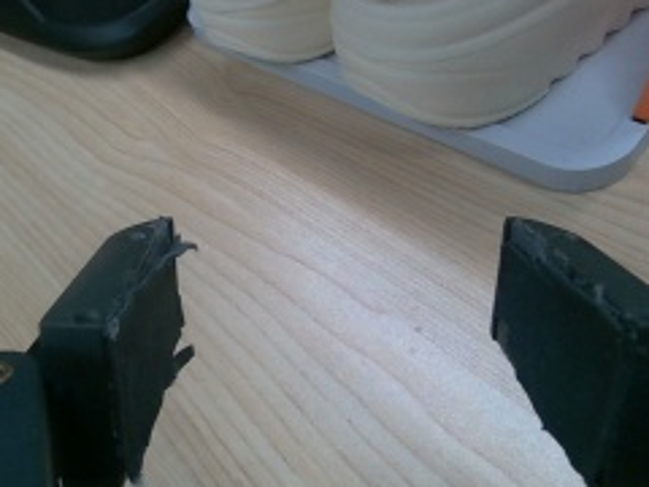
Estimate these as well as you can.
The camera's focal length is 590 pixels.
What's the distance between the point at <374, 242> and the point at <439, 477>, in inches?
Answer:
approx 3.4 in
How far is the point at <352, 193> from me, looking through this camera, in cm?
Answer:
I'd estimate 23.7 cm.
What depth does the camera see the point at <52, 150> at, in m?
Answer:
Its depth is about 0.303 m.
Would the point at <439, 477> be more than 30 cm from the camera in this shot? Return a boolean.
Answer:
false
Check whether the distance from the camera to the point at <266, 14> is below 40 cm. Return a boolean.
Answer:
true
